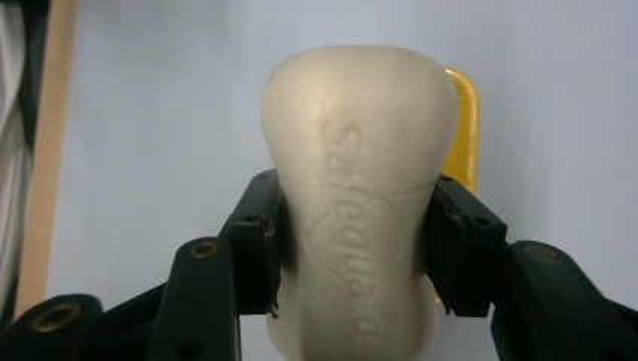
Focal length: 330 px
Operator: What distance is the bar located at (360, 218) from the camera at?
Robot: 67 millimeters.
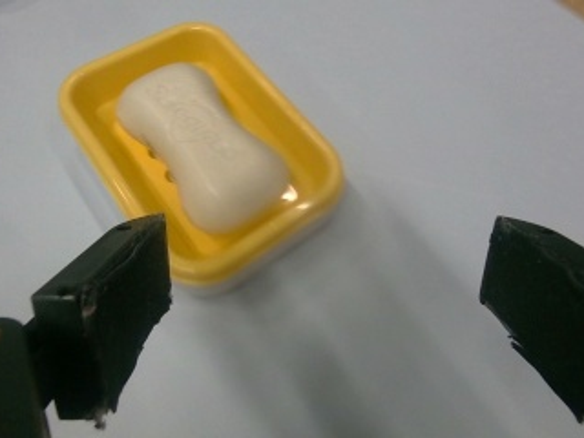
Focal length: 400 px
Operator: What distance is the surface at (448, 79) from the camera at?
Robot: 262 millimeters.
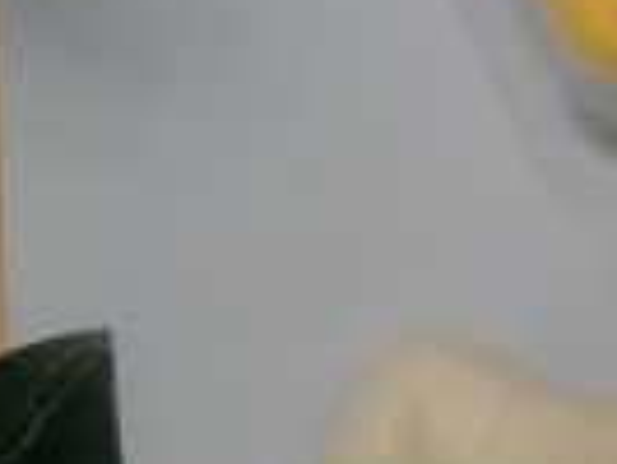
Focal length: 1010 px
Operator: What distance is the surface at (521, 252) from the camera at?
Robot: 254 millimeters.
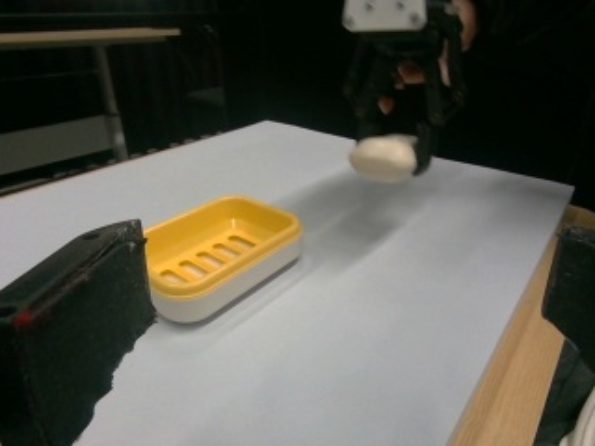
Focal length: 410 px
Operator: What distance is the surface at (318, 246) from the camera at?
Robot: 365 millimeters.
